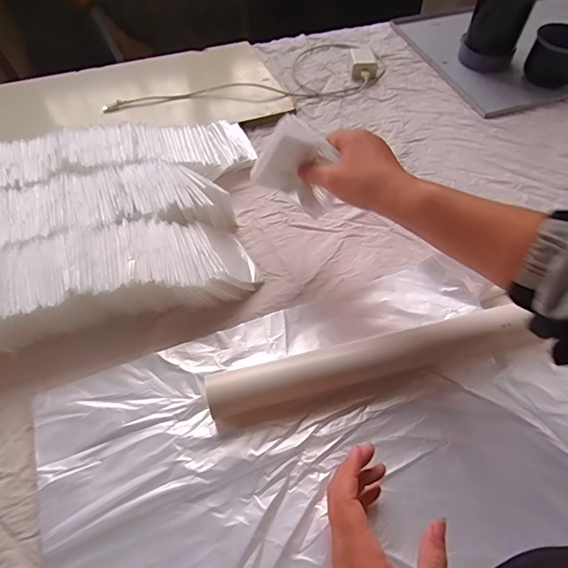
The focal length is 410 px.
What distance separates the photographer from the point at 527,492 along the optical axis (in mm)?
354

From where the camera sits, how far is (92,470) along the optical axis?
35.3cm

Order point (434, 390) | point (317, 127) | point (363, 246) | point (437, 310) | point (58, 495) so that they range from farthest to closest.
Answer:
point (317, 127) > point (363, 246) > point (437, 310) > point (434, 390) > point (58, 495)

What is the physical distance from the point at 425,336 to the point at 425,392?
5.4 centimetres

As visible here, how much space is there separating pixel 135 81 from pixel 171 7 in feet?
1.029

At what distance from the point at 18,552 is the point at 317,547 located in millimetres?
239

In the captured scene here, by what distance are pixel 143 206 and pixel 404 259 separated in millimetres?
312

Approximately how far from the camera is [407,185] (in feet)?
1.122

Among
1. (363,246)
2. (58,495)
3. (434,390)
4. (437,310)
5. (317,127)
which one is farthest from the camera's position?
(317,127)

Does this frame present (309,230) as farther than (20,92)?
No

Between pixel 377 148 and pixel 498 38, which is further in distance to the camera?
pixel 498 38

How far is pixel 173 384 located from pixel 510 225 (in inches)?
12.73

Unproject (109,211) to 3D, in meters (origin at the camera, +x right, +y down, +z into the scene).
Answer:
(-0.191, -0.079, 0.446)

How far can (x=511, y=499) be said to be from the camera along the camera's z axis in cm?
35.2

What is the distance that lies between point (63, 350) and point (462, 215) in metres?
0.411

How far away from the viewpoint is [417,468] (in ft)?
1.192

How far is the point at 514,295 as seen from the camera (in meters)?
0.320

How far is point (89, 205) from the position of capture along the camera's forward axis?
1.481 feet

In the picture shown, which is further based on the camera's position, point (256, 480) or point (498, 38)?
point (498, 38)

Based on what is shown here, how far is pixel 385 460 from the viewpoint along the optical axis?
363 mm

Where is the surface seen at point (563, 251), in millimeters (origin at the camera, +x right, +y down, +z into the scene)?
(190, -22, 278)

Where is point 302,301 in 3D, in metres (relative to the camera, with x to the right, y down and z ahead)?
(0.021, 0.020, 0.457)

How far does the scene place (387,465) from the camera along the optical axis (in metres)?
0.361
